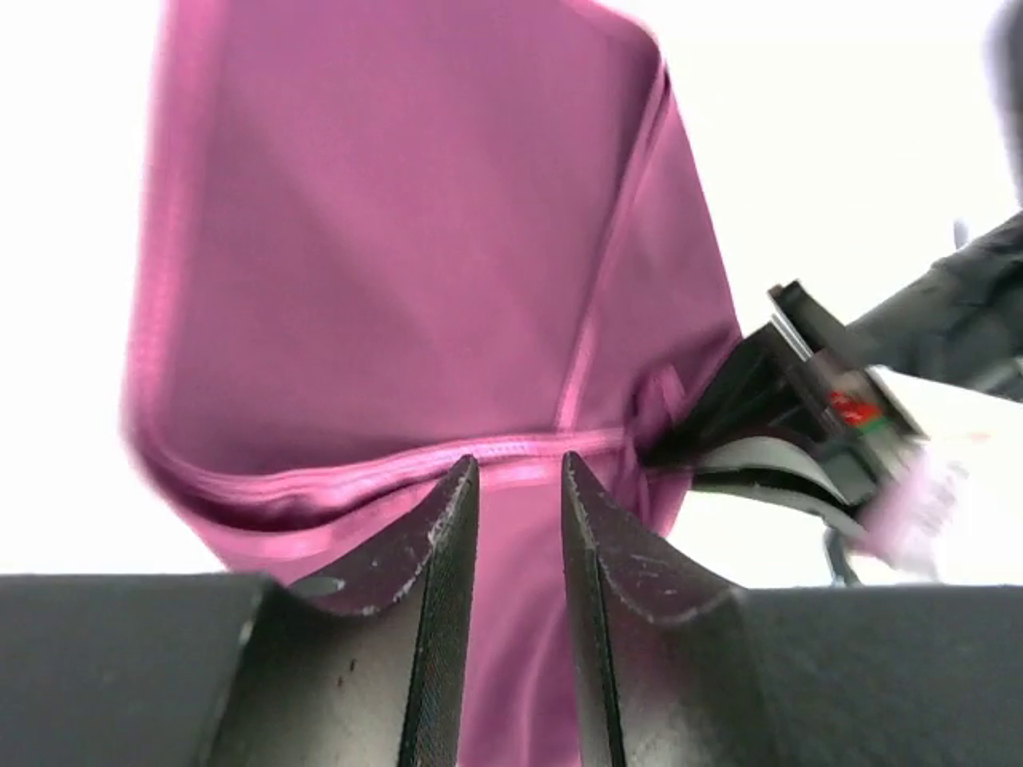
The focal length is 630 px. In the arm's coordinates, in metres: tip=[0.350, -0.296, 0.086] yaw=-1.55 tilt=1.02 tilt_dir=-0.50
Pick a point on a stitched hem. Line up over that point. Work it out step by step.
Stitched hem: at (368, 472)
Going straight down, the gripper lands at: (369, 435)
Error right in the image ≈ 0.000 m
Error up in the image ≈ -0.013 m
Image right, in the arm's axes = (cos(yaw), sin(yaw)) = (cos(-1.55), sin(-1.55)) = (0.021, -1.000)
Image up, in the arm's axes = (-sin(yaw), cos(yaw)) = (1.000, 0.021)
Move = error right × image right + error up × image up = 0.000 × (0.021, -1.000) + (-0.013) × (1.000, 0.021) = (-0.013, 0.000) m
Goal = tip + move = (0.350, -0.296) + (-0.013, 0.000) = (0.337, -0.296) m
Length of the move = √((-0.013)² + 0.000²) = 0.013 m
Lined up before the move (within 0.02 m)? 0.013 < 0.02, so yes
